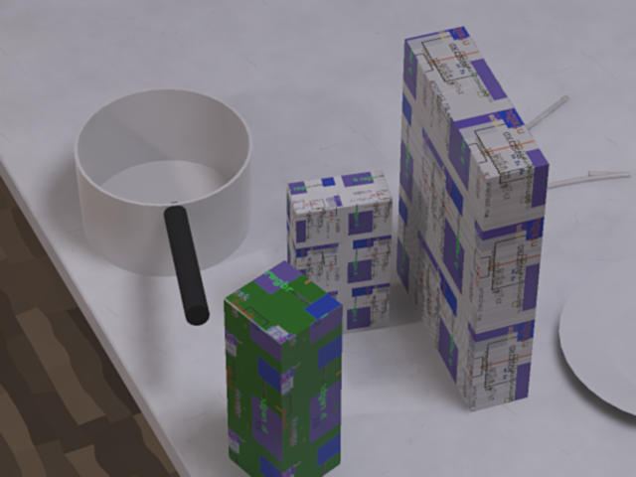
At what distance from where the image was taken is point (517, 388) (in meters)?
2.202

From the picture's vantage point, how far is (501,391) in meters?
2.197

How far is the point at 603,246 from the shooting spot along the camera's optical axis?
7.741ft

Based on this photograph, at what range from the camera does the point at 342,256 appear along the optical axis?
2203 millimetres

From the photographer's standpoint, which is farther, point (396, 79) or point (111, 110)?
point (396, 79)

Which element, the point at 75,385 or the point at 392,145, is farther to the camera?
the point at 75,385

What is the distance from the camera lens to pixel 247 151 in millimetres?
2348

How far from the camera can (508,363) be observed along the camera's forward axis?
2174mm

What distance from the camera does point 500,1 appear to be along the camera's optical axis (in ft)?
8.642

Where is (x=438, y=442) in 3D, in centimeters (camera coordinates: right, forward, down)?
(10.8, 217.8, 18.2)

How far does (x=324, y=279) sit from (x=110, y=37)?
1.645 feet

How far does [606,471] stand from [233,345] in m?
0.361

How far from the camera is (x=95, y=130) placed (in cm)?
236.7

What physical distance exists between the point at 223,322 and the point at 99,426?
3.362 feet

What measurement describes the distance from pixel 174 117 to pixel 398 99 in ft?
0.828

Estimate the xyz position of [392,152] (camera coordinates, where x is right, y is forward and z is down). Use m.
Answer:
(0.075, 2.457, -0.087)

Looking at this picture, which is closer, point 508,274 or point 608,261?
point 508,274
